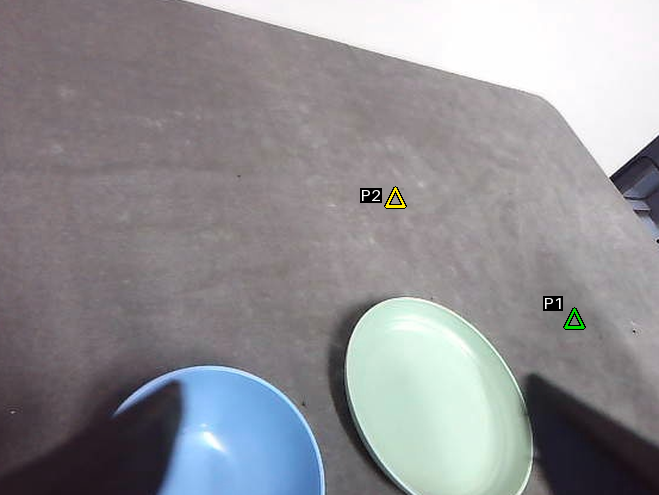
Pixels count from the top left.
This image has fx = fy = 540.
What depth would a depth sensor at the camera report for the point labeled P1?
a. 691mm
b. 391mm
a
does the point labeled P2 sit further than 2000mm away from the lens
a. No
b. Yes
a
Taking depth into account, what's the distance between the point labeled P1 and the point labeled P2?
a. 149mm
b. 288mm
b
